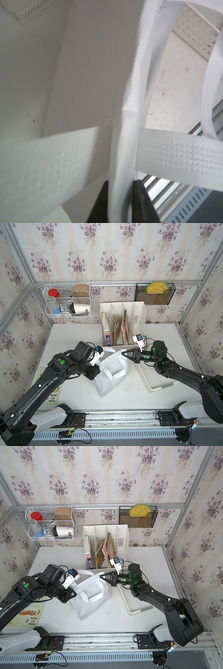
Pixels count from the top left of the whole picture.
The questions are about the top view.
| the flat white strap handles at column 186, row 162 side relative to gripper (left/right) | right |
